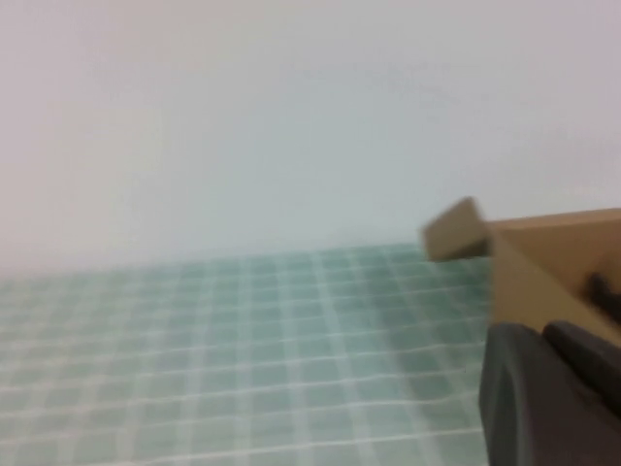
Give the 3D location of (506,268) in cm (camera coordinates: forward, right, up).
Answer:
(48.5, 16.5, -2.2)

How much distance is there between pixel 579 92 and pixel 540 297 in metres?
0.38

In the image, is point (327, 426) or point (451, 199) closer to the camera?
point (327, 426)

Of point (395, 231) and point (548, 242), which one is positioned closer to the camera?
point (548, 242)

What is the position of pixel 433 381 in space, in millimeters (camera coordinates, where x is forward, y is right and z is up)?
(519, 112, -123)

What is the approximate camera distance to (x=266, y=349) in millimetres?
584

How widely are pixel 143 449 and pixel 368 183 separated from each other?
1.387 ft

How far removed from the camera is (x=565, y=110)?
71.8 cm

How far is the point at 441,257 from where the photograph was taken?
0.68 metres

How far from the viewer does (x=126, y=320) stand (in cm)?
65.8

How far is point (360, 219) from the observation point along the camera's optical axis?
77.1 centimetres

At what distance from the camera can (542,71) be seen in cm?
69.2

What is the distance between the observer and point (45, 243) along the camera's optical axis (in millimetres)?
759

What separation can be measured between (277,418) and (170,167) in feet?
1.19

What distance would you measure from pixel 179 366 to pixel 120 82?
0.33m

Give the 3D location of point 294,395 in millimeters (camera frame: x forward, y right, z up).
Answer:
(515, -11, -135)

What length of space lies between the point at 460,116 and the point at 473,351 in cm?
30.2

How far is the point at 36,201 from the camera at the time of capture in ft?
2.40

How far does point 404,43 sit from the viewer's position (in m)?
0.67

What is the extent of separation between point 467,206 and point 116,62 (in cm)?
41.2

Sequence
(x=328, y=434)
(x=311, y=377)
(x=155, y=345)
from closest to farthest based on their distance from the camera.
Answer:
(x=328, y=434) < (x=311, y=377) < (x=155, y=345)

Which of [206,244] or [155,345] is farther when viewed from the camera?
[206,244]

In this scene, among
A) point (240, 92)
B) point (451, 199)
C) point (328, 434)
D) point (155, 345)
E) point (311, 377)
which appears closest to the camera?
point (328, 434)
